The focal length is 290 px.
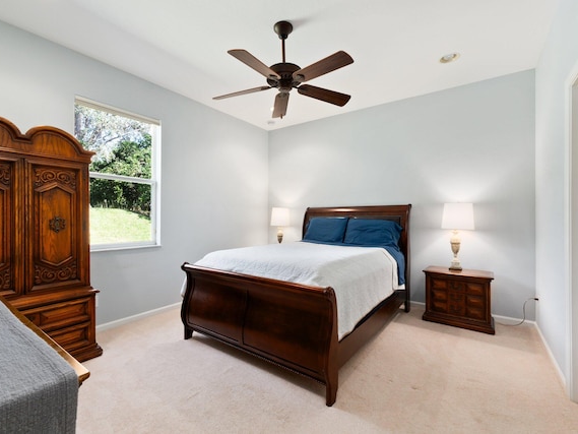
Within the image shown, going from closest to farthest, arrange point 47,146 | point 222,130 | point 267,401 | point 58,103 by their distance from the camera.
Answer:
1. point 267,401
2. point 47,146
3. point 58,103
4. point 222,130

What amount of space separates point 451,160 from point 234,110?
3.03 m

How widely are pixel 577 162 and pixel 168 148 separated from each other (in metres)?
3.78

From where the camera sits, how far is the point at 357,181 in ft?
14.0

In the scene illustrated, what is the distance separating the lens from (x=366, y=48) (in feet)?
8.87

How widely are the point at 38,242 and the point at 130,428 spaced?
155 cm

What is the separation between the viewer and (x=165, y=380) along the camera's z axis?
6.72ft

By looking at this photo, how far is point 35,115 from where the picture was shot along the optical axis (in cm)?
253

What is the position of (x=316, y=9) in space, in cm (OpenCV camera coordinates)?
(21, -159, 221)

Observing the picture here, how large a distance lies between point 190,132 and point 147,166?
75 cm

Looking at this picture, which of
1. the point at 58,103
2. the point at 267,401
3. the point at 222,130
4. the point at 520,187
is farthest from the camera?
the point at 222,130

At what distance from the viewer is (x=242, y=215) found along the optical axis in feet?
15.5

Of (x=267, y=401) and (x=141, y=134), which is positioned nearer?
(x=267, y=401)

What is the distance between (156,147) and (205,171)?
73 cm

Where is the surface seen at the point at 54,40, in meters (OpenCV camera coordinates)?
(-2.15, -1.62, 2.60)

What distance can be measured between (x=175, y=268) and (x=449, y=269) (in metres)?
3.32

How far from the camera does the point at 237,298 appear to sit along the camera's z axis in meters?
2.35

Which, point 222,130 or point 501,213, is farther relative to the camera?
point 222,130

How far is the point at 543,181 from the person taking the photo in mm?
2653

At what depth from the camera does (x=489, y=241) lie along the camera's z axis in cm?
335

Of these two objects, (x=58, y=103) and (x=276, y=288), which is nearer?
(x=276, y=288)

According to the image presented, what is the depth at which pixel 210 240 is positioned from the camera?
4.18 metres

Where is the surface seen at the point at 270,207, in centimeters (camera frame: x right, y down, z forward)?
(-34, -17, 525)
